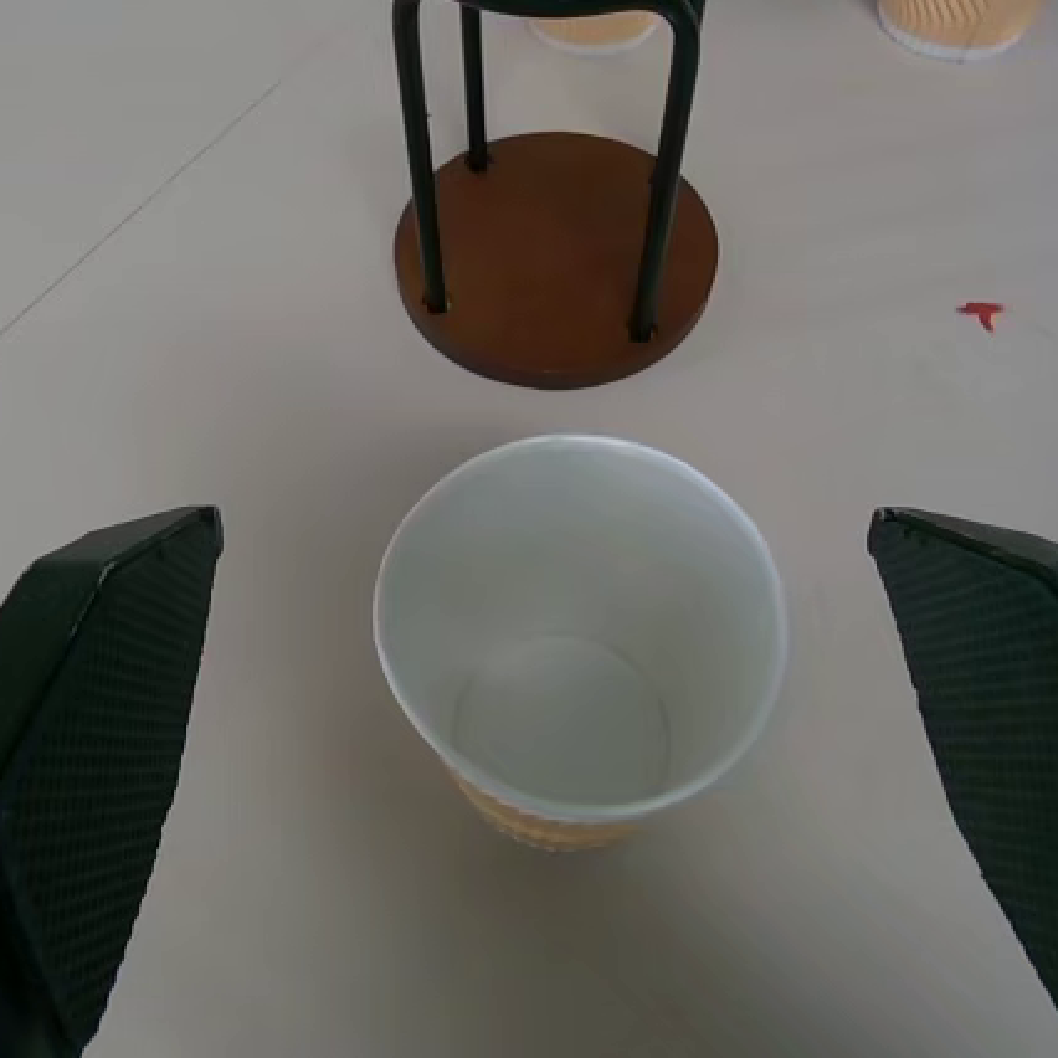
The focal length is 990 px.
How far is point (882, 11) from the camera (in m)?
0.370
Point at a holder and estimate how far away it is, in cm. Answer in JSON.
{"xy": [542, 212], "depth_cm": 32.9}
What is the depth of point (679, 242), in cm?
31.8
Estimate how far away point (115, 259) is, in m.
0.341
